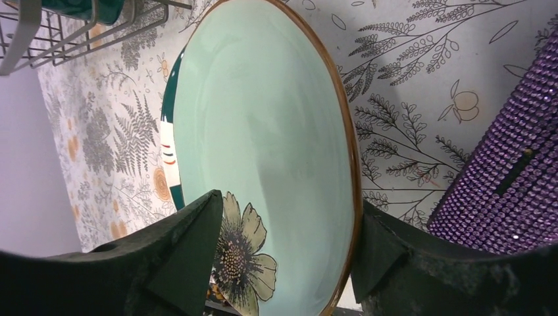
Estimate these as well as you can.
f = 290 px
Checking: how far is the spot at pixel (156,13) from my camera right now?
I'd say 28.0 cm.

What's the depth to the spot at pixel (209,276)?
Looks like 12.4 cm.

What depth would a depth sensor at the camera report for the spot at pixel (81,205)?
Approximately 58.6 cm.

Depth to the spot at pixel (503,232), please.
Estimated at 9.8 cm.

Which is the far one, the spot at pixel (116,234) or the spot at pixel (66,133)?
The spot at pixel (66,133) is more distant.

